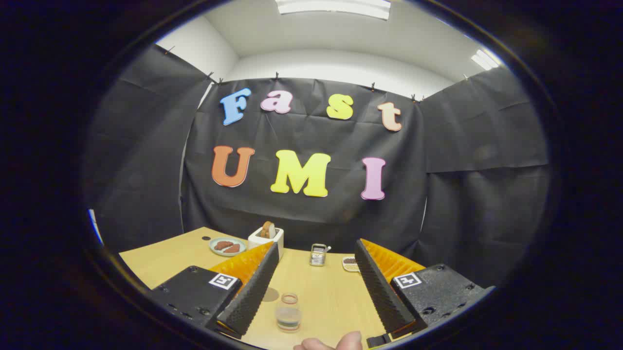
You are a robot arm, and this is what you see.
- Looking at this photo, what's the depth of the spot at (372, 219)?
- 906 millimeters
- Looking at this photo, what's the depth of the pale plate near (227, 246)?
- 685 millimeters
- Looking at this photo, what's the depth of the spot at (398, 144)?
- 948 millimeters
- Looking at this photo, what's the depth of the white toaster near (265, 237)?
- 635 millimeters
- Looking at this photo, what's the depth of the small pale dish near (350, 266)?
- 622 millimeters
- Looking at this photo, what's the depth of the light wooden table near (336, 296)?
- 400 millimeters
